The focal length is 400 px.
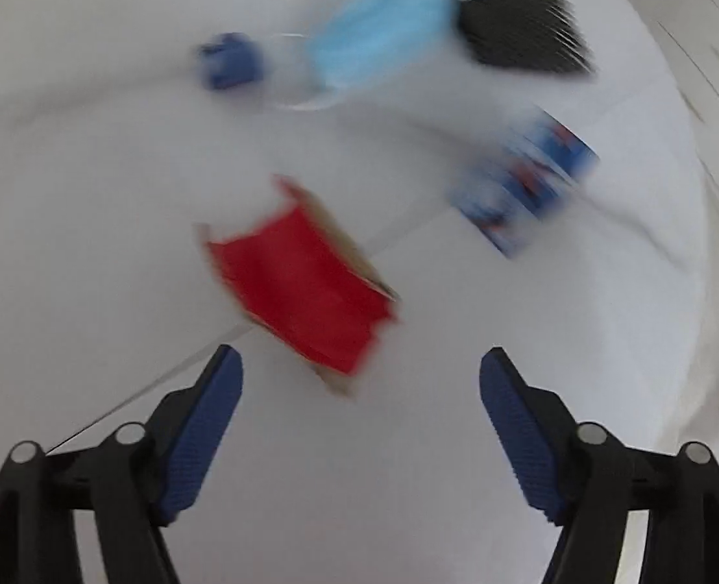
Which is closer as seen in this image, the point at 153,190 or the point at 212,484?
the point at 212,484

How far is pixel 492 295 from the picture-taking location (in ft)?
0.670

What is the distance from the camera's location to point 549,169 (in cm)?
20.0

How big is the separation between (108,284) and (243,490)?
0.408 ft

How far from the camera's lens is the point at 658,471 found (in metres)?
0.061

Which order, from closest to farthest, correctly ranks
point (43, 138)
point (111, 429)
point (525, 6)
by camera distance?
point (111, 429) < point (43, 138) < point (525, 6)

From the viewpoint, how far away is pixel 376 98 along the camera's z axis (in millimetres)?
230

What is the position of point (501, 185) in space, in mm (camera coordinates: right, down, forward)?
(77, -56, 202)

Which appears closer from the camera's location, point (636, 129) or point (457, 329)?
point (457, 329)

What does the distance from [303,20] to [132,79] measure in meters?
0.133

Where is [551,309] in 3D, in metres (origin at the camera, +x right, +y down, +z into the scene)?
(0.107, 0.012, 0.207)

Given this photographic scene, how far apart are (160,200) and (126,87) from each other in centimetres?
10.3

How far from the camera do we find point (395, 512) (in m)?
0.171

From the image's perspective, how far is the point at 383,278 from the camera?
200 mm

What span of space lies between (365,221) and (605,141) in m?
0.207

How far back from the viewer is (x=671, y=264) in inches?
8.99

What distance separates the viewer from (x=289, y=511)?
0.542ft

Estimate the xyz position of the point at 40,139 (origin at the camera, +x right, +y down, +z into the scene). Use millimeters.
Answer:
(-222, -99, 196)

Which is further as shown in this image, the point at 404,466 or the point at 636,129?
the point at 636,129

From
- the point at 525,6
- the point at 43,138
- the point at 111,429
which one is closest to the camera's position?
the point at 111,429

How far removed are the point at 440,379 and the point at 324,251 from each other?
0.281ft

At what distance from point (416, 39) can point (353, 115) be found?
8.0 centimetres

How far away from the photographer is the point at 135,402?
0.553 feet
